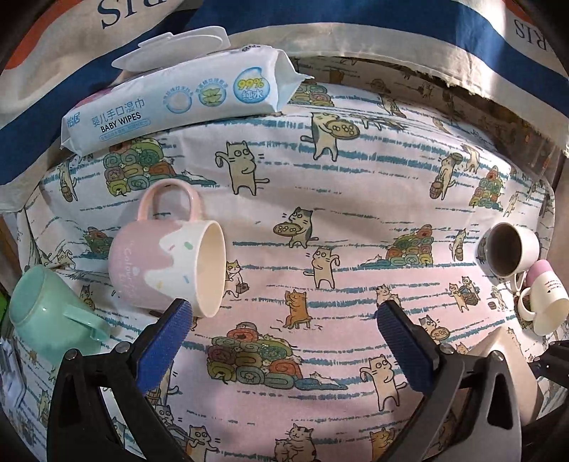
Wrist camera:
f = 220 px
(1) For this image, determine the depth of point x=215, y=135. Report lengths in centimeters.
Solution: 14.2
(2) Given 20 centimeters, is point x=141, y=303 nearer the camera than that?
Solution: Yes
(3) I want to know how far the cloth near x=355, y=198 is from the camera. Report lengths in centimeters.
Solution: 18.5
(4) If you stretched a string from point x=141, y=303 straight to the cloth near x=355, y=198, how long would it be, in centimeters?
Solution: 20.4
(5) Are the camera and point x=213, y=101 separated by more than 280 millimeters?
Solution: No
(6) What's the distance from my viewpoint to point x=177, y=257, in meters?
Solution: 0.136
